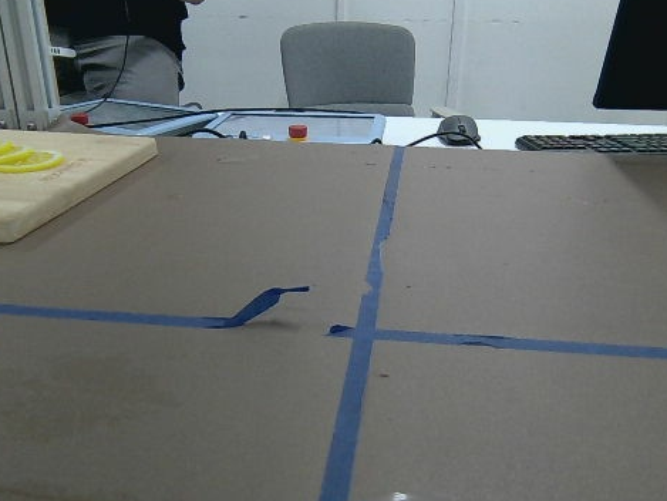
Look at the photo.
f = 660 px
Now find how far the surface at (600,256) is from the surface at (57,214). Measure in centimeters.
About 37.8 centimeters apart.
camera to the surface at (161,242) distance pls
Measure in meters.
About 0.442 meters.
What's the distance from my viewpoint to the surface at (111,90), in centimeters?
Its depth is about 152.5 centimeters.
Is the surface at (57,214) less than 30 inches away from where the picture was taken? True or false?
true
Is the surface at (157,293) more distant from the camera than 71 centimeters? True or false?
false
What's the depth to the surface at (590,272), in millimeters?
The camera is 401 millimeters from the surface at (590,272).
